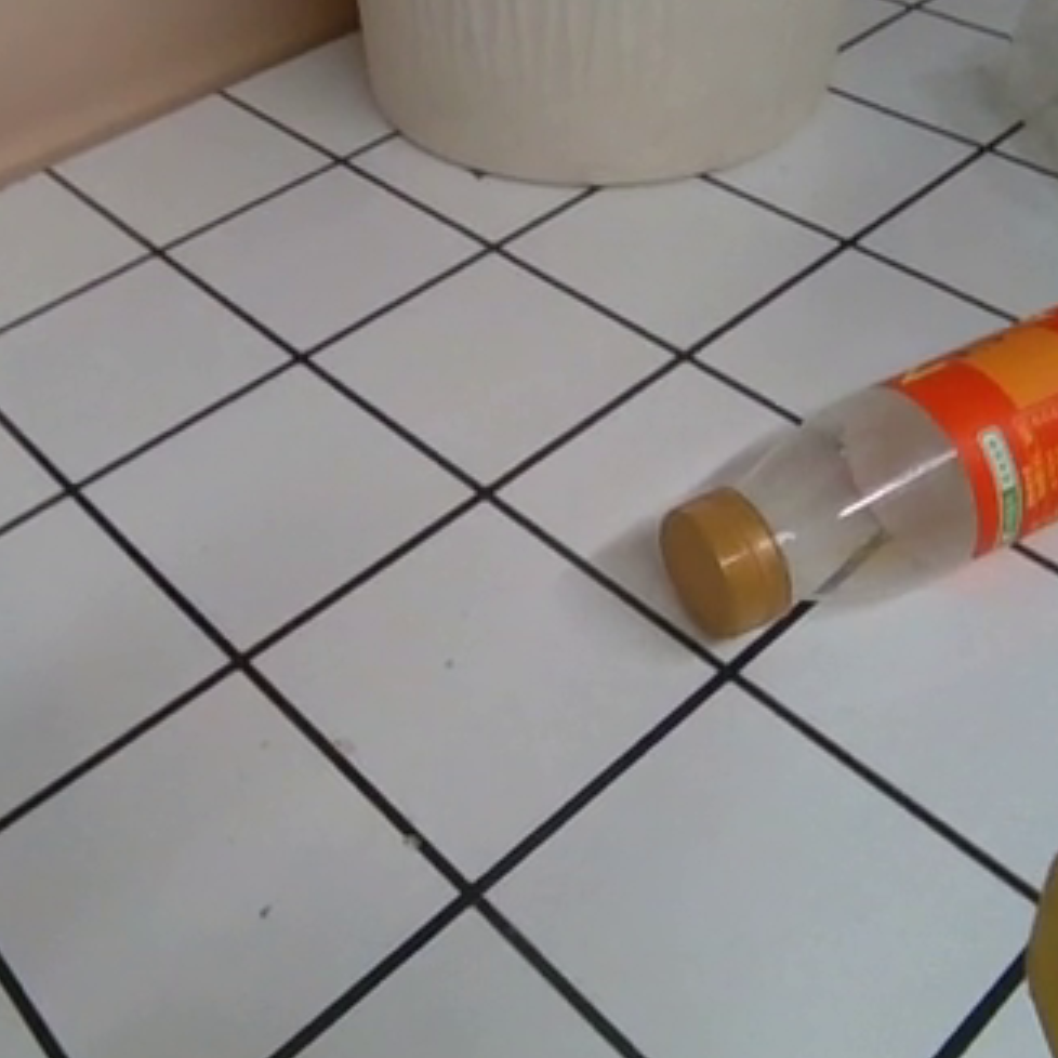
**Question:** Seen from the camera, does reaching the yellow cap located at (722, 553) from its right put the hand between the bottle located at (939, 465) and the yellow cap located at (722, 553)?
a. no
b. yes
**Answer:** b

**Question:** If the bottle located at (939, 465) were shoved straight away from the yellow cap located at (722, 553), which way would it slide in the camera's view, left or right?
a. left
b. right
**Answer:** b

